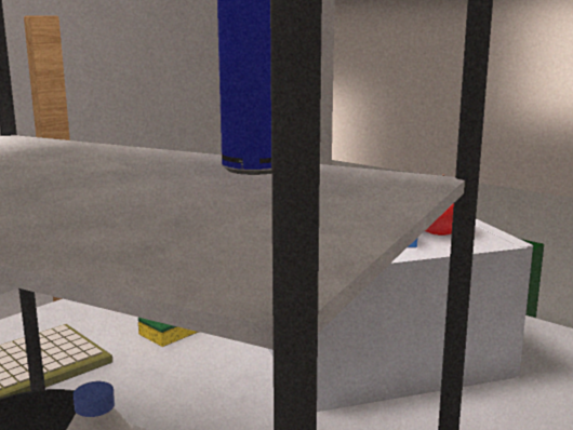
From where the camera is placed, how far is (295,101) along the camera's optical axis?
0.219 m

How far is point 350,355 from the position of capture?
76.6cm

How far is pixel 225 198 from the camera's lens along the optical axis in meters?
0.443

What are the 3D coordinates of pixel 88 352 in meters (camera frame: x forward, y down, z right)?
(0.870, 0.180, -0.260)

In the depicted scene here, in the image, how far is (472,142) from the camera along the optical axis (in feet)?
1.581

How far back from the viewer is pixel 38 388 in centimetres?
77.9

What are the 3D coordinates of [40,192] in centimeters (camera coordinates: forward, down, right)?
(45.8, -1.5, -17.0)

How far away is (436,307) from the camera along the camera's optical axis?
0.784 metres

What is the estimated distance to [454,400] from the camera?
1.768 ft

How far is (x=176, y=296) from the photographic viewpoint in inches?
11.13

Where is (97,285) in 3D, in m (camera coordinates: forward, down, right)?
(0.294, 0.031, -0.083)

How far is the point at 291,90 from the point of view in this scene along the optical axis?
21.8 centimetres
